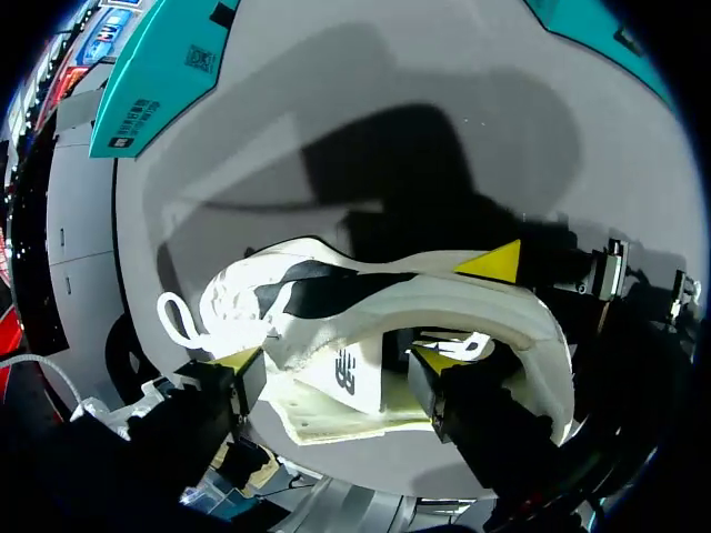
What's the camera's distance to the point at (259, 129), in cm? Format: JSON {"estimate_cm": 19.8}
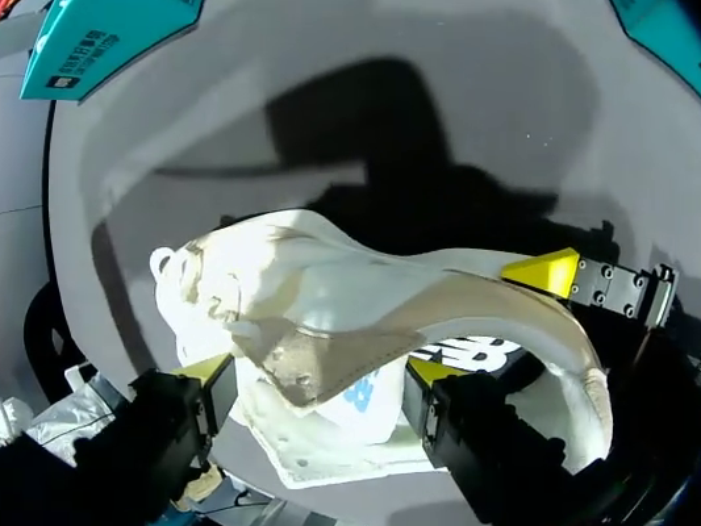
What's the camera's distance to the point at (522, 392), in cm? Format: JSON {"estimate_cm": 11.6}
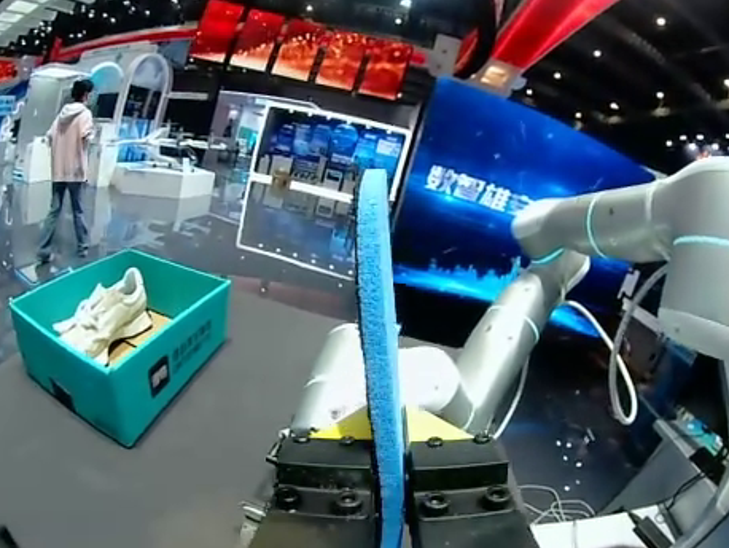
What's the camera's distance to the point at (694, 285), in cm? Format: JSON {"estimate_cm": 17.7}
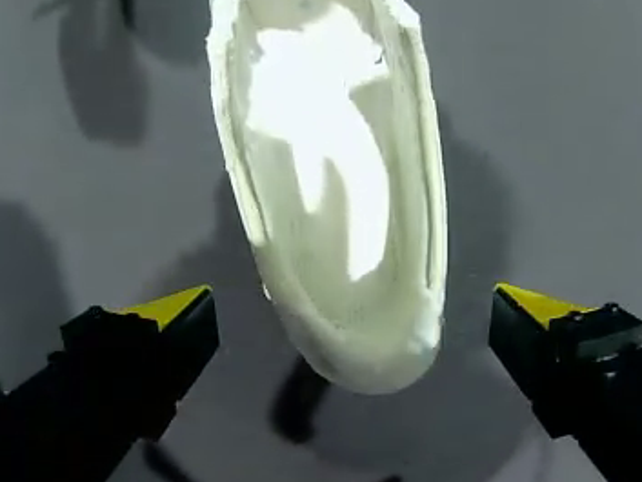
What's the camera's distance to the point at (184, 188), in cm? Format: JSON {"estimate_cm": 22.1}
